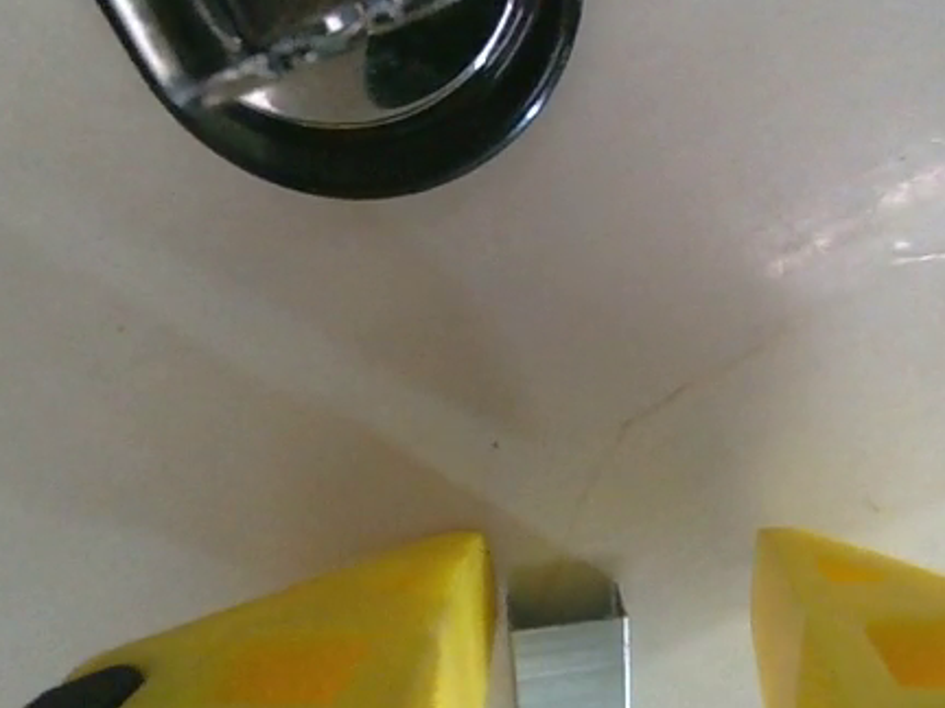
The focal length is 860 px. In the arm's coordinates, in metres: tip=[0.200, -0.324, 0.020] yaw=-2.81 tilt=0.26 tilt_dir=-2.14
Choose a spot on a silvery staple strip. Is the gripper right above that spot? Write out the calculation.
Silvery staple strip: at (567, 691)
Going straight down, the gripper lands at: (615, 559)
Error right in the picture ≈ -0.006 m
Error up in the picture ≈ -0.013 m
Picture right, in the arm's axes = (cos(yaw), sin(yaw)) = (cos(-2.81), sin(-2.81)) = (-0.946, -0.326)
Picture up, in the arm's axes = (-sin(yaw), cos(yaw)) = (0.326, -0.946)
Move = error right * picture right + error up * picture up = -0.006 * (-0.946, -0.326) + (-0.013) * (0.326, -0.946) = (0.001, 0.014) m
Goal = tip + move = (0.200, -0.324) + (0.001, 0.014) = (0.201, -0.310) m
Length of the move = sqrt(0.001^2 + 0.014^2) = 0.014 m
Lined up (within 0.02 m)? 0.014 < 0.02, so yes
